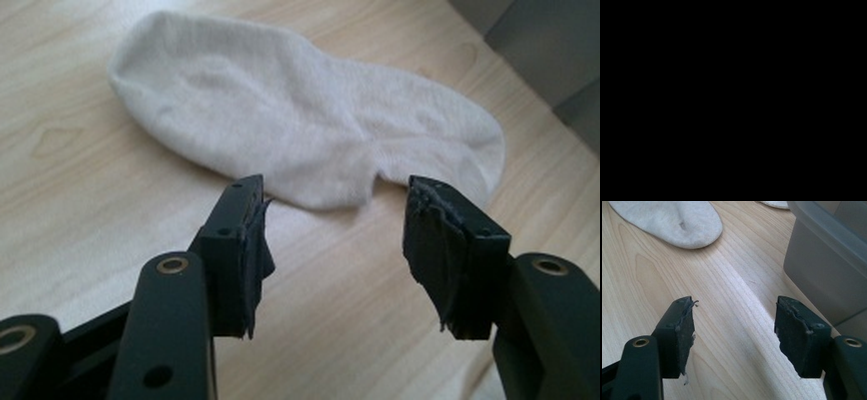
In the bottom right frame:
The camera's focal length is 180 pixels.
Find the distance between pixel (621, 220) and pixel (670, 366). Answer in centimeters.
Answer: Close to 22.2 cm.
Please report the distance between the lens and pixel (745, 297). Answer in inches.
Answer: Maybe 6.5 in.
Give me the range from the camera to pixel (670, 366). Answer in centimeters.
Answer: Maybe 7.3 cm.
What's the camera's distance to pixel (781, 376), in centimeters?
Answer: I'd estimate 13.9 cm.
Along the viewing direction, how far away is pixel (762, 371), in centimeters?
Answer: That's 14.1 cm.
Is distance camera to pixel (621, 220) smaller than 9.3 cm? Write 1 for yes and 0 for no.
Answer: 0
